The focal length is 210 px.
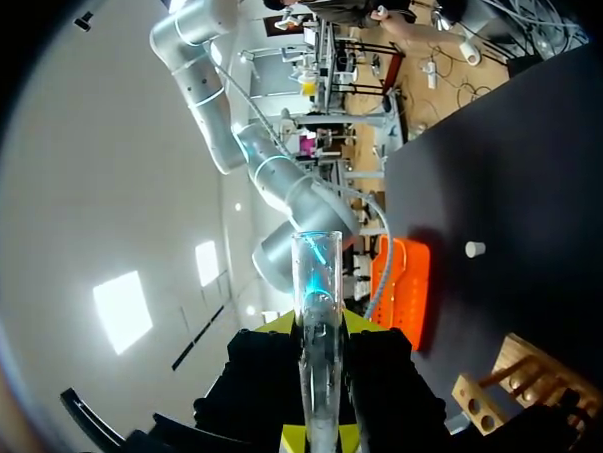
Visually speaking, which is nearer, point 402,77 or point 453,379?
point 453,379

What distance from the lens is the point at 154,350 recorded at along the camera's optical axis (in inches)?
58.39

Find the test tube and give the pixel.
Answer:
(316,283)

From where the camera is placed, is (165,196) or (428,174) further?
(165,196)

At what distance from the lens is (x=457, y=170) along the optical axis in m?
0.267

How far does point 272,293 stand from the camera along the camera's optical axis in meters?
5.495

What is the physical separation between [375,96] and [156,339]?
4.001 m

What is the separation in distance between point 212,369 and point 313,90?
556.3cm

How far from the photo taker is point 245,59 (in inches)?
175.98

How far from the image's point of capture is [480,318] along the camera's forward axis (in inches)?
8.09

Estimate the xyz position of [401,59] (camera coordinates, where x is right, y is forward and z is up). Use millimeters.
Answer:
(961, 1470, 1713)

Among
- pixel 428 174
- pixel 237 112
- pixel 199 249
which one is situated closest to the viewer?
pixel 428 174

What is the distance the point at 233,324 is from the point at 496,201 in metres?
4.316

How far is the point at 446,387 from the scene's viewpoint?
0.801 ft

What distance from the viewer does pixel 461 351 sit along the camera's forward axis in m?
0.233

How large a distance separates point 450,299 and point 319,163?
4729mm

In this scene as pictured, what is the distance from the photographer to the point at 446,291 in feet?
1.009

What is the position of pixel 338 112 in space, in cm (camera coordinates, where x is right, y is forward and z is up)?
(90.6, 487.7, 296.0)
